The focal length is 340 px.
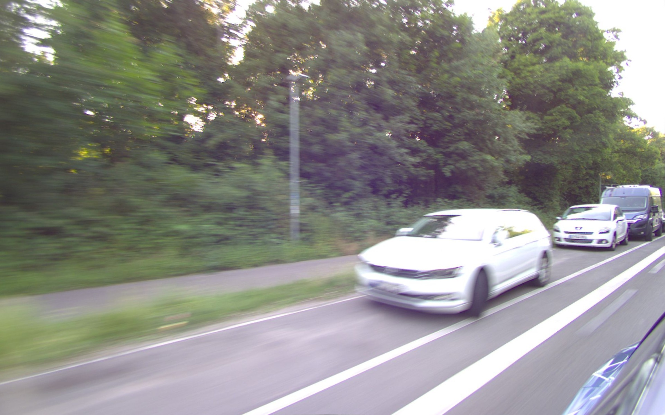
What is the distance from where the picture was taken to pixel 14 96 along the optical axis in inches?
248

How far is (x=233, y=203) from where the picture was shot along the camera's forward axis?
32.0ft

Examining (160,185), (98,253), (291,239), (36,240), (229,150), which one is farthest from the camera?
(229,150)

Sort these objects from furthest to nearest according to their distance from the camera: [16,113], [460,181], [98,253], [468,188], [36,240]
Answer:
1. [460,181]
2. [468,188]
3. [98,253]
4. [36,240]
5. [16,113]

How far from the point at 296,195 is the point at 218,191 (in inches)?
119

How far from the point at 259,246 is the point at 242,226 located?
28.5 inches

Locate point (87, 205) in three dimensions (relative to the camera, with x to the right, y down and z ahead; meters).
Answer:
(-5.85, 0.05, 8.36)

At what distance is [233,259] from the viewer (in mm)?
8706

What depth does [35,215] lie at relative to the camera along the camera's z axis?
7.48 meters

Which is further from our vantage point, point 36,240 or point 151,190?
point 151,190

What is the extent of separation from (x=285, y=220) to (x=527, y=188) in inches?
1073

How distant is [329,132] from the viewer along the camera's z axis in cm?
1441

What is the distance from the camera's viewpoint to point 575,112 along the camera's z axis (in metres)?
24.5

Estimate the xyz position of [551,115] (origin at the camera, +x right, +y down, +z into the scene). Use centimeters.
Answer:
(1612, -614, 2483)

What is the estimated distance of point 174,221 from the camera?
354 inches

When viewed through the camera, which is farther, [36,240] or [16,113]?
[36,240]

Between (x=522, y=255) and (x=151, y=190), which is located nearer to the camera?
(x=522, y=255)

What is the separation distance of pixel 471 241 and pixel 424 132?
19419 millimetres

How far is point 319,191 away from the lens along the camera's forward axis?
40.4 ft

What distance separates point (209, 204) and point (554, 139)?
1203 inches

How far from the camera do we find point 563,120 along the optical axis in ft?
79.9

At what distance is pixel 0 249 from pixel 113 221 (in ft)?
6.72

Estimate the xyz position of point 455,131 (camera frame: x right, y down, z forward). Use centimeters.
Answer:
(699, -377, 1877)
